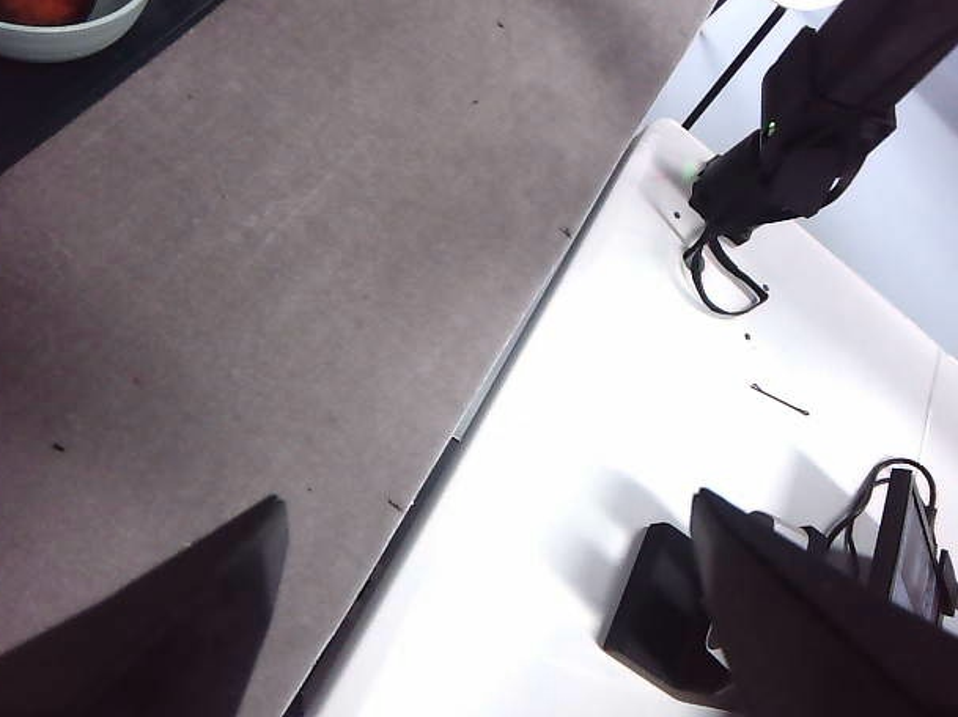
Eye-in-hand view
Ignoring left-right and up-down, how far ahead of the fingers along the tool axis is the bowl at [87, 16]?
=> 286 millimeters
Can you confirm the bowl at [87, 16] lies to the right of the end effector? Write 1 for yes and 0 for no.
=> 0
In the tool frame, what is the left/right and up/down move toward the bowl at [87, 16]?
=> 202 millimeters left, 98 millimeters up
